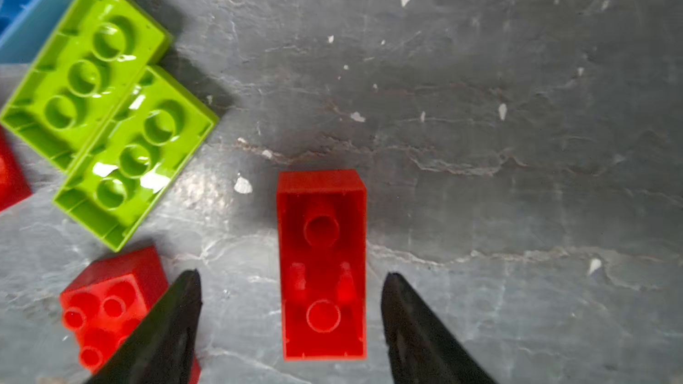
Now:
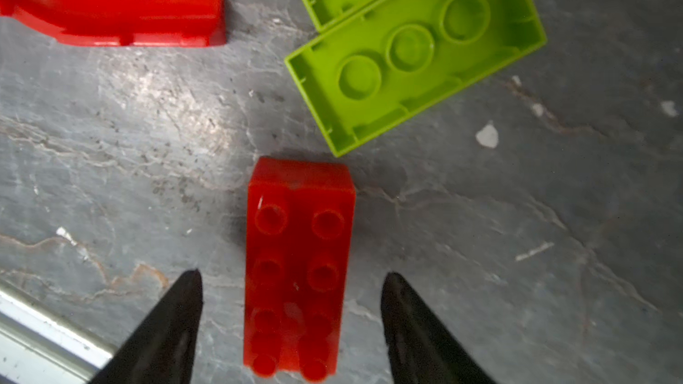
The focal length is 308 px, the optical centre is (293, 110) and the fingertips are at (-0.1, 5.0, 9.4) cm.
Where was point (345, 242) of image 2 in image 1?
[132, 315]
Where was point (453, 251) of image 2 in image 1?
[262, 279]
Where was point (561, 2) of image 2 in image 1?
[243, 78]
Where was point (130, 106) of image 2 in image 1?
out of view
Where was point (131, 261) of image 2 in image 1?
[32, 378]
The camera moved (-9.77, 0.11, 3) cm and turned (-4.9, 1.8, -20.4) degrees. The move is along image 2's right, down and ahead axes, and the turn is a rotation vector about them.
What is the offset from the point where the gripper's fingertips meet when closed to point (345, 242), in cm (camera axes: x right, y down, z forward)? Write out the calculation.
Same point in image 1: (132, 315)
Lens distortion: small
Corrected for the turn = (132, 315) rotated by (4.9, -1.8, 20.4) degrees = (71, 216)
Disparity in x = 71 - 345 = -274 px
Pixels from centre = 71 - 293 = -222 px
Depth = (focal length × move right - pixels from centre × move ahead) / disparity = (308 × (-9.77) - (-222) × 3) / (-274) = (-3009.16 - (-666)) / (-274) = -2343.16 / (-274) = 8.6 cm
Right of the camera ≈ 1.5 cm
Down from the camera ≈ 3.4 cm
Offset = (right, down, depth) - fingertips = (1.5, 3.4, 8.6) - (-0.1, 5.0, 9.4) = (1.6, -1.6, -0.8) cm
If I closed now, would that point be between the fingertips? no
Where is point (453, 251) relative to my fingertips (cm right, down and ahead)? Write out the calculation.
Same point in image 1: (262, 279)
Lens distortion: small
Corrected for the turn = (262, 279) rotated by (4.9, -1.8, 20.4) degrees = (203, 226)
Disparity in x = 203 - 453 = -250 px
Pixels from centre = 203 - 293 = -90 px
Depth = (focal length × move right - pixels from centre × move ahead) / disparity = (308 × (-9.77) - (-90) × 3) / (-250) = (-3009.16 - (-270)) / (-250) = -2739.16 / (-250) = 11.0 cm
Right of the camera ≈ 5.8 cm
Down from the camera ≈ 4.8 cm
Offset = (right, down, depth) - fingertips = (5.8, 4.8, 11.0) - (-0.1, 5.0, 9.4) = (5.9, -0.2, 1.6) cm
If I closed now, would that point be between the fingertips? no
